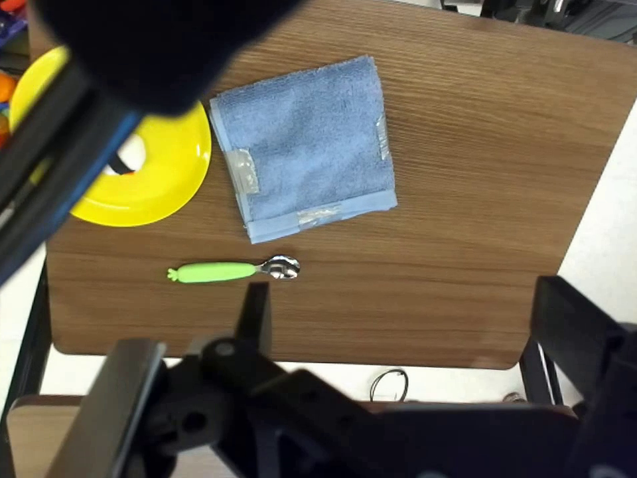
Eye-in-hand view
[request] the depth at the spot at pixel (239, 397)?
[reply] 99 millimeters
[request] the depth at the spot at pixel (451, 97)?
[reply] 518 millimeters
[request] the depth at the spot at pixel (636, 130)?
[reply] 1295 millimeters
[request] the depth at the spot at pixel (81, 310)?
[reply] 585 millimeters
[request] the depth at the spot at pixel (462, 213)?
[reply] 586 millimeters
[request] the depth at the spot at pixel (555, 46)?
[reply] 507 millimeters
